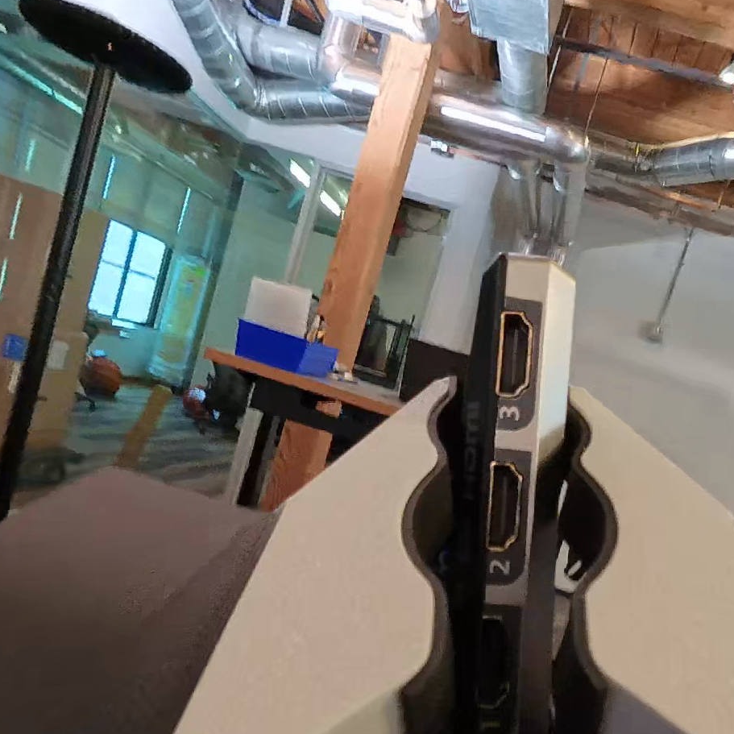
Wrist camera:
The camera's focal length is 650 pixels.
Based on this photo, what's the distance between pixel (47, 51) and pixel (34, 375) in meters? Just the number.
4.26

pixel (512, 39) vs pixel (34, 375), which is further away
pixel (512, 39)

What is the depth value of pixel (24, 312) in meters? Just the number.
4.01

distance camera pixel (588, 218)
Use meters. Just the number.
4.63

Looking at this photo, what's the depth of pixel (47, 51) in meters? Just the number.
5.57

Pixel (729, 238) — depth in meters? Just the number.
4.33

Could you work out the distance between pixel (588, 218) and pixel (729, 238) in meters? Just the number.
1.02

